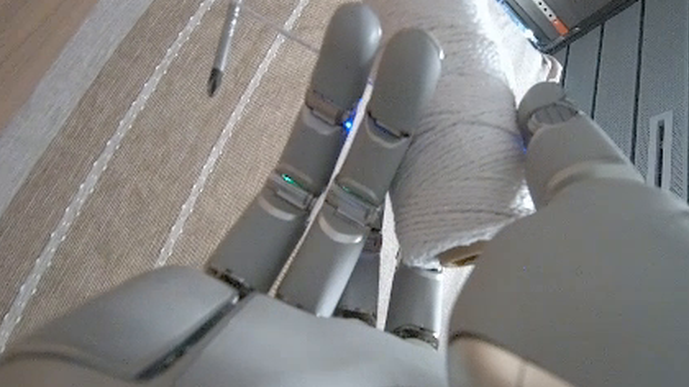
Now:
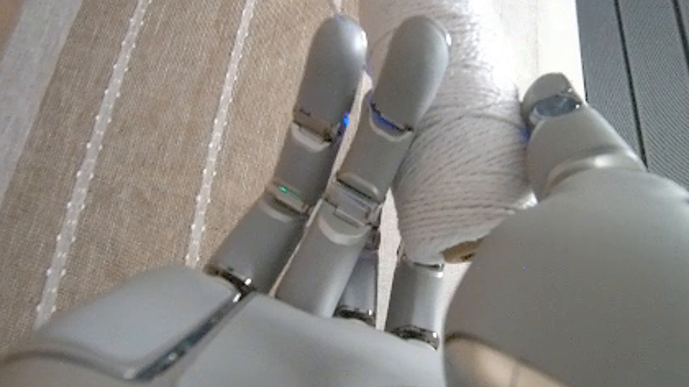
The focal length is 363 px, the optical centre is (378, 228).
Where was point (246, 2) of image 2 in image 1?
[265, 58]
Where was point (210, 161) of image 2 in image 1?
[201, 179]
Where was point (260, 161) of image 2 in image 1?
[239, 189]
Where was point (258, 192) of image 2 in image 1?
[231, 214]
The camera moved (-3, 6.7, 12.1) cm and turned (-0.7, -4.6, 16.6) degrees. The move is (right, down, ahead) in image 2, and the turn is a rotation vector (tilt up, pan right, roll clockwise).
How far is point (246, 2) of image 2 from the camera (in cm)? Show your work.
In image 1: (265, 58)
Lens distortion: small, but non-square pixels can throw off triangulation
Estimated depth ≈ 46.8 cm
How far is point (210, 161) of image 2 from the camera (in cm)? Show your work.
In image 1: (201, 179)
Lens distortion: small
Corrected for the turn = (201, 179) rotated by (0.7, 4.6, -16.6) degrees = (228, 223)
Shift in y = 223 - 161 = 62 px
Pixels from centre = 223 - 228 = -5 px
Depth = (focal length × move down - pixels from centre × move ahead) / shift = (363 × 6.7 - (-5) × 12.1) / 62 = (2432.1 - (-60.5)) / 62 = 2492.6 / 62 = 40.2 cm
